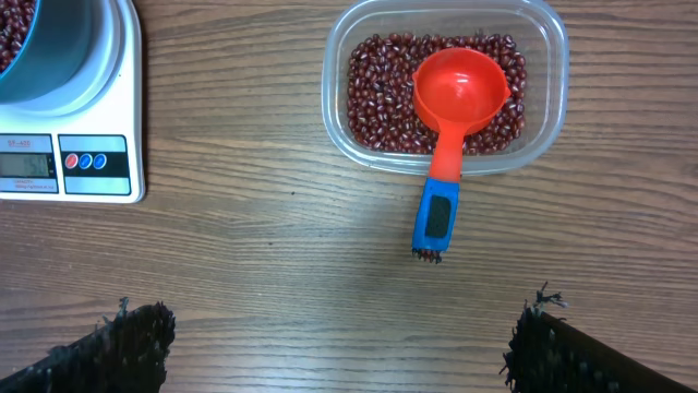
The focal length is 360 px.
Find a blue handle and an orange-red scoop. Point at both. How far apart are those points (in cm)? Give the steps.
Blue handle: at (430, 238), depth ≈ 21.8 cm
Orange-red scoop: at (461, 91), depth ≈ 27.0 cm
Offset across the image ≈ 11.2 cm
Depth offset = 27.0 - 21.8 = 5.2 cm
Total distance = √(offset across the image² + depth offset²) = √(11.2² + 5.2²) = 12.3 cm
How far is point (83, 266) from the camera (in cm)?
34.7
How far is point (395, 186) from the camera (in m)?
0.311
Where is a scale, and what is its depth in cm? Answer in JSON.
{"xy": [71, 154], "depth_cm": 32.1}
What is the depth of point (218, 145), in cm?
32.7
